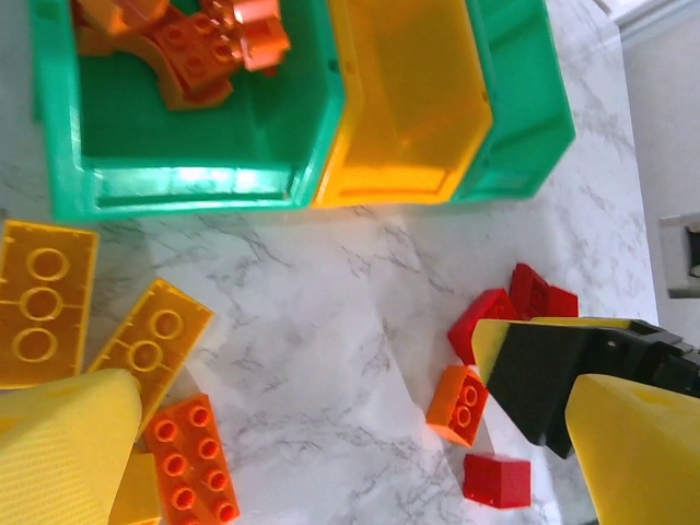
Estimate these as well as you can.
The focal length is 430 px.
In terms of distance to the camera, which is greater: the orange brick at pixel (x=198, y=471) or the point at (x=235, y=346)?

the point at (x=235, y=346)

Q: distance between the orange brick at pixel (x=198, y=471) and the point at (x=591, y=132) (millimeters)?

606 mm

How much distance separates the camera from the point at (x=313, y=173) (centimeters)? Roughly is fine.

22 cm

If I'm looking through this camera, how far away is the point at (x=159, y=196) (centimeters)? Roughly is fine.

19 cm

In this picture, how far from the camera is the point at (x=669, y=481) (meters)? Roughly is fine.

0.07 m

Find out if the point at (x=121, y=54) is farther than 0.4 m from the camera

no

